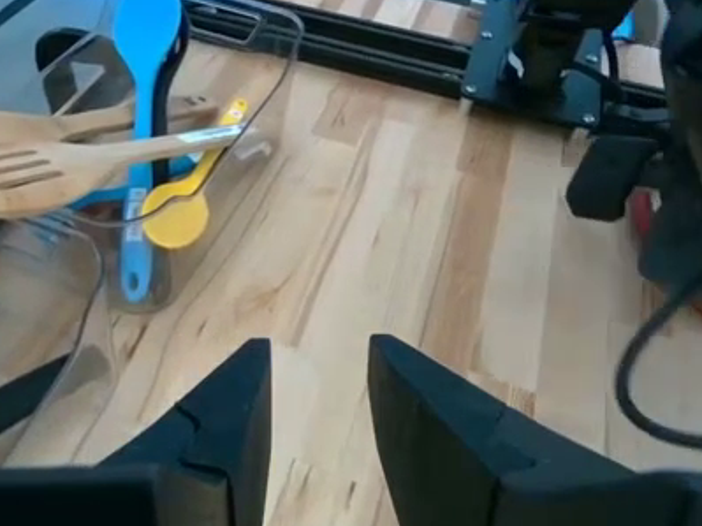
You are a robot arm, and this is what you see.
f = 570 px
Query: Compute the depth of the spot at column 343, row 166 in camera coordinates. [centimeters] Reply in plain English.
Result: The z-distance from the camera to the spot at column 343, row 166 is 50 centimeters.
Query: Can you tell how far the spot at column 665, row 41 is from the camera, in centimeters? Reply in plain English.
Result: The camera is separated from the spot at column 665, row 41 by 30 centimeters.
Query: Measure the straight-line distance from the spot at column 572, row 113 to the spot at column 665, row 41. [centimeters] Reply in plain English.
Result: The straight-line distance between the spot at column 572, row 113 and the spot at column 665, row 41 is 25 centimeters.
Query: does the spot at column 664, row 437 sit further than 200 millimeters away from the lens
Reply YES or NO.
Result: YES
